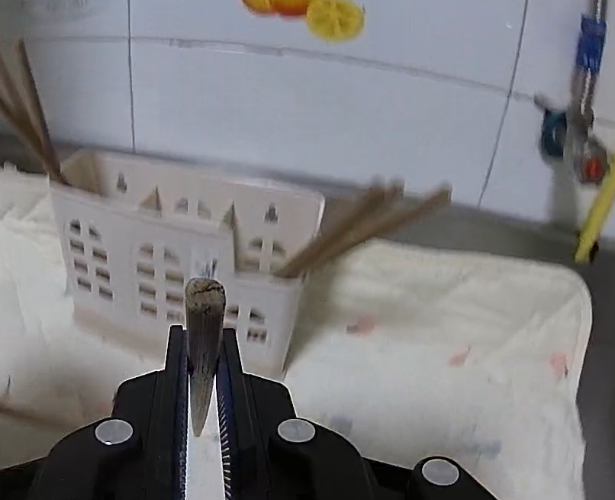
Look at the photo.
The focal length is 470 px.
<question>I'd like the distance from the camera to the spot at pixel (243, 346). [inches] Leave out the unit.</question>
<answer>13.6</answer>
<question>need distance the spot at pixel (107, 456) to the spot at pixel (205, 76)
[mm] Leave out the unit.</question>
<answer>364</answer>
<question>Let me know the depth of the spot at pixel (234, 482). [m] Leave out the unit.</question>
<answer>0.073</answer>
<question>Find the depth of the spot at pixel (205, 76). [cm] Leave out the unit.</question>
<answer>37.8</answer>
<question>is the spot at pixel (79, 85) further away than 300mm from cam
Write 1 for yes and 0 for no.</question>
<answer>1</answer>
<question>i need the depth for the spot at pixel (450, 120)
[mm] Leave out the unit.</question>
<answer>379</answer>
